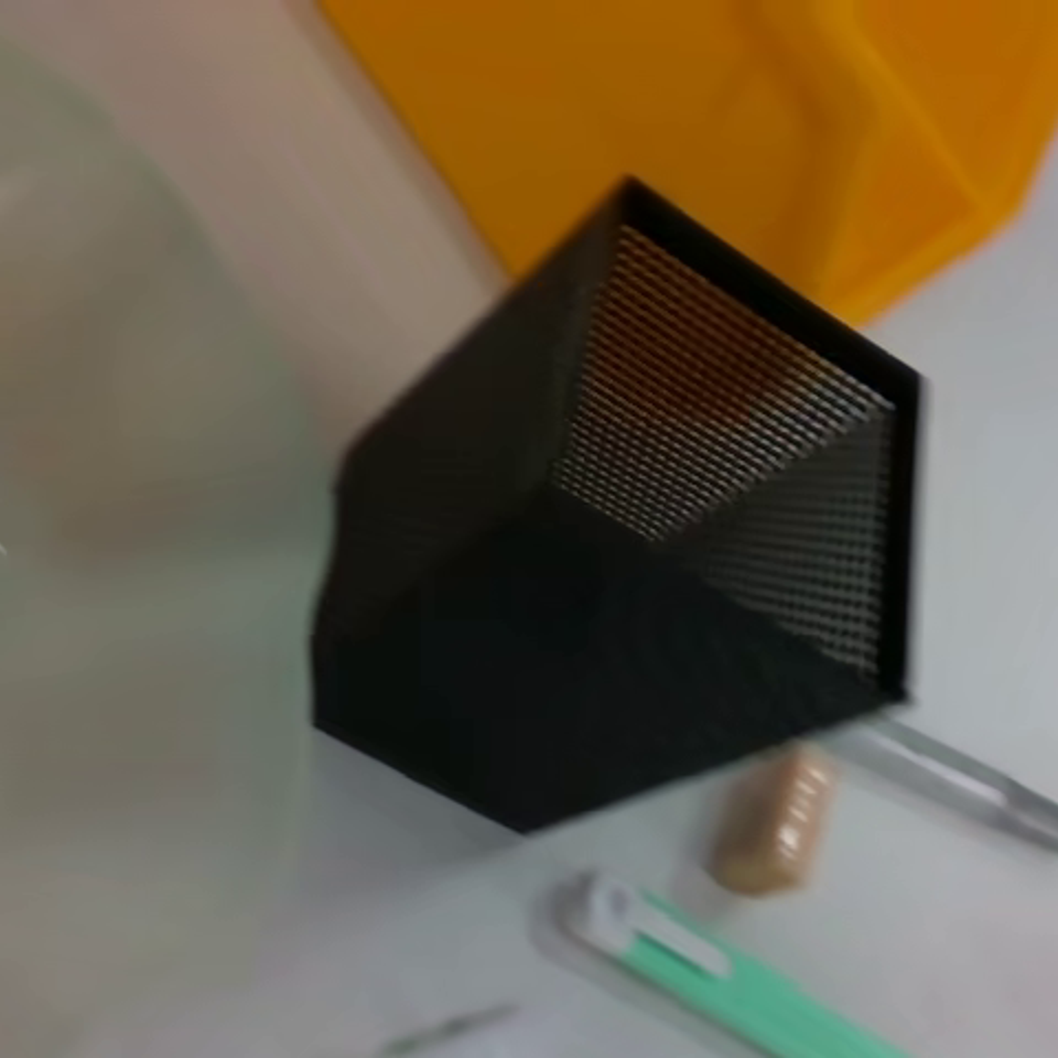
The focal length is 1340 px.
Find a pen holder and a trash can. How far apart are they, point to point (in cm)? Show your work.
Pen holder: at (620, 530), depth ≈ 20.3 cm
Trash can: at (728, 111), depth ≈ 29.7 cm
Gap across the image ≈ 10.0 cm
Depth gap = 29.7 - 20.3 = 9.4 cm
Straight-line distance = √(gap across the image² + depth gap²) = √(10.0² + 9.4²) = 13.7 cm
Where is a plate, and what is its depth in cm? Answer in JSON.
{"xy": [23, 552], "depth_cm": 27.0}
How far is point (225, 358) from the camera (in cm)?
25.4
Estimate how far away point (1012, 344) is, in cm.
47.5
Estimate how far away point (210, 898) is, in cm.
20.8
